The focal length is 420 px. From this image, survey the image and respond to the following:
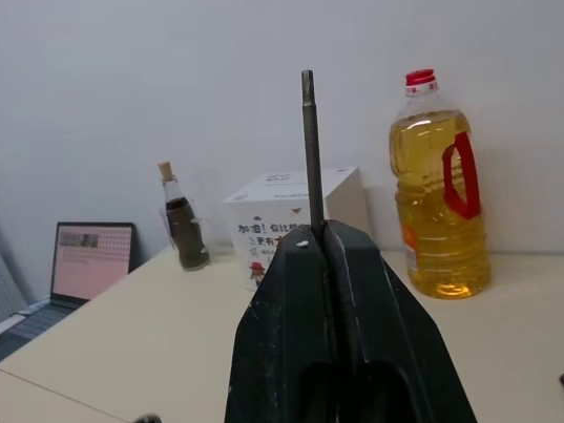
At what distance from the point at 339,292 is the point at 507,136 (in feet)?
1.682

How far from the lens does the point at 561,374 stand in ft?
1.207

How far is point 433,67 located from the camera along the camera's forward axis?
0.507 metres

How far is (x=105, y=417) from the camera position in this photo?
0.468m

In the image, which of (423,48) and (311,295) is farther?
(423,48)

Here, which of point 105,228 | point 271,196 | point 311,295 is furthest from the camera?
point 105,228

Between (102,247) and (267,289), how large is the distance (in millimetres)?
1054

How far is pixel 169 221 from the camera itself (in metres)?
0.730

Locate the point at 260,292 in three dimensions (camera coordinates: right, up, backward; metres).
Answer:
(-0.004, -0.014, -0.074)

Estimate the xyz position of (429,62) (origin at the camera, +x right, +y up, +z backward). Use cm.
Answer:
(18.2, 18.5, -50.8)

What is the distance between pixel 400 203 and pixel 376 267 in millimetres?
442

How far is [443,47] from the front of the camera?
49.3 cm

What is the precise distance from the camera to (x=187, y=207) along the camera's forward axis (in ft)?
2.382

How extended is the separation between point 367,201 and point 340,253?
561 millimetres

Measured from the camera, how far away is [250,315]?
0.070 meters

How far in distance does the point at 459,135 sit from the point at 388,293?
1.358ft

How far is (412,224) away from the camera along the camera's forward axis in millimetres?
490

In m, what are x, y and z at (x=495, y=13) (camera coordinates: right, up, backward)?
(0.238, 0.222, -0.455)

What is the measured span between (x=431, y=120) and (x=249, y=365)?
0.438m

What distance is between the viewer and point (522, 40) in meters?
0.454

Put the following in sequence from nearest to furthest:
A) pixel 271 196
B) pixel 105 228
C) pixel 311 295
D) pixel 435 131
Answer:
pixel 311 295, pixel 435 131, pixel 271 196, pixel 105 228

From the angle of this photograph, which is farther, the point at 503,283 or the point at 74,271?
the point at 74,271

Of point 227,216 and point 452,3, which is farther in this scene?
point 227,216
